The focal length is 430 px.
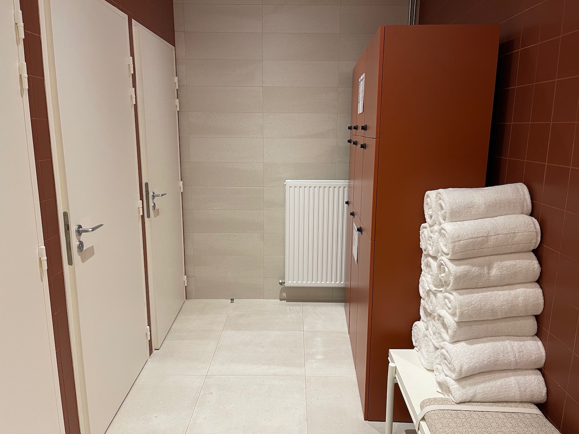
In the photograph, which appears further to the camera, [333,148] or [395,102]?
[333,148]

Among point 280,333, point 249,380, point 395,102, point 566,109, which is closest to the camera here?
point 566,109

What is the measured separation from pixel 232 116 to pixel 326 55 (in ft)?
2.90

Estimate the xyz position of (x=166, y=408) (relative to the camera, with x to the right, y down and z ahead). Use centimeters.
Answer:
(-68, 106, 238)

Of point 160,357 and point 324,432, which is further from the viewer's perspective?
point 160,357

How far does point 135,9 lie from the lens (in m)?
2.56

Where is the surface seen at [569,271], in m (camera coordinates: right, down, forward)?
(0.99, 0.19, 1.52)

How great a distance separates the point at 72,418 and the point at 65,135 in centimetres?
121

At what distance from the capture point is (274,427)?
2.24m

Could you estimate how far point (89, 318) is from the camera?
1993 millimetres

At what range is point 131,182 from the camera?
8.21 feet

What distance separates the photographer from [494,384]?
1.67 metres

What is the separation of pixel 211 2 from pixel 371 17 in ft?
4.05

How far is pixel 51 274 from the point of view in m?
1.70

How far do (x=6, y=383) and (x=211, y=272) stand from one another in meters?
2.37

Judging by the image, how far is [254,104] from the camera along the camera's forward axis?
137 inches

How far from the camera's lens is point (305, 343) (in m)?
3.10

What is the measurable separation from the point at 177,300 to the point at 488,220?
2.57m

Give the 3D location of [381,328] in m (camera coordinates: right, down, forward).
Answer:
(0.46, 0.56, 2.17)

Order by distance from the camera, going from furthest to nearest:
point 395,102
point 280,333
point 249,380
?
point 280,333 > point 249,380 > point 395,102

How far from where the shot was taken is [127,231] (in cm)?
246

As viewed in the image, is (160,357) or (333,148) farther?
(333,148)

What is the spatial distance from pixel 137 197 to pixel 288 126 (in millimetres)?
1419
